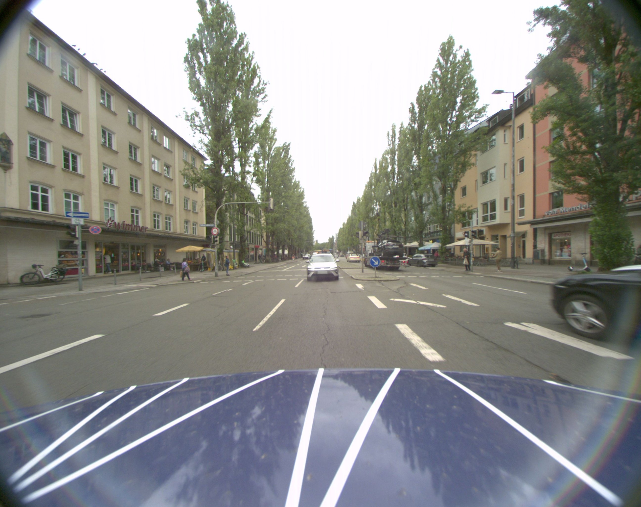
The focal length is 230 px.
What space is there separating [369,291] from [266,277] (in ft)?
31.9

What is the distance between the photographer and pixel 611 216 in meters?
11.9

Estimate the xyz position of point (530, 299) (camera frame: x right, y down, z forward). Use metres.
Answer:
(6.84, 1.44, 7.38)

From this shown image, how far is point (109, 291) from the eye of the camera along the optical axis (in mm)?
11740

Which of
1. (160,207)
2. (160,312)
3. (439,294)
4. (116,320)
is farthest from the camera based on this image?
(160,207)

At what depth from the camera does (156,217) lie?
77.5 feet

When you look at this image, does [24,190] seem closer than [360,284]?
No

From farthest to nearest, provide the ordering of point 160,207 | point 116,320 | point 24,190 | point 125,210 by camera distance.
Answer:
point 160,207
point 125,210
point 24,190
point 116,320

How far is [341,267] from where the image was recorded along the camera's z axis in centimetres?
2280

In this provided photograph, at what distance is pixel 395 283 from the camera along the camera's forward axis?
36.9 ft

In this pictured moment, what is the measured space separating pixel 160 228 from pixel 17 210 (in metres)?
11.5

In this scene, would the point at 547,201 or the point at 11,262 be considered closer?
the point at 11,262

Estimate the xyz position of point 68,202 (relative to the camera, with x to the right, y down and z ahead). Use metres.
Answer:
(-17.77, -3.72, 15.78)

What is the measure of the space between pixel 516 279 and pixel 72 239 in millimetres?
28080

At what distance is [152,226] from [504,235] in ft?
128

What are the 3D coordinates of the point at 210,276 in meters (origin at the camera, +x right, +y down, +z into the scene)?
(-9.09, 1.67, 18.34)

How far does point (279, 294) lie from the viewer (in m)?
9.27

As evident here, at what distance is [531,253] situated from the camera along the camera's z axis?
22.8 metres

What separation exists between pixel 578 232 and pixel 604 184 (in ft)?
28.9

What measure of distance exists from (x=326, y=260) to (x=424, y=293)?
7343 millimetres

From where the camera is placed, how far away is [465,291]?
29.3 ft

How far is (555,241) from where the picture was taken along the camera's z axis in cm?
2102

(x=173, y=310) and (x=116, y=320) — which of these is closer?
(x=116, y=320)
